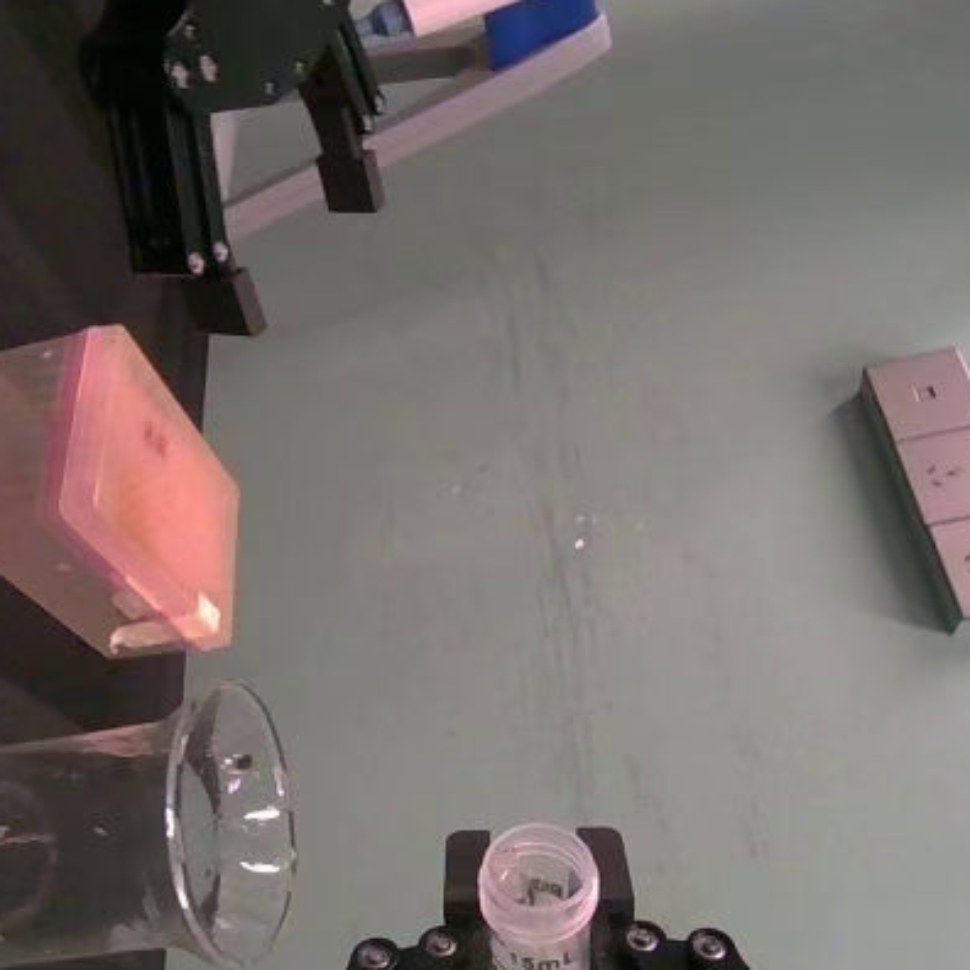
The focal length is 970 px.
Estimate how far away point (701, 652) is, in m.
0.811
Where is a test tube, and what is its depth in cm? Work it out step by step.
Pixel: (540, 873)
Edges: (491, 939), (589, 939)
Size in pixels = 589 - 491 = 98 px
Actual size ~ 1.4 cm
Depth = focal length * actual size / size in pixels = 970 * 1.4 / 98 = 13.9 cm
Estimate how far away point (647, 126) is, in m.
1.134
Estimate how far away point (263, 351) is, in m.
1.063
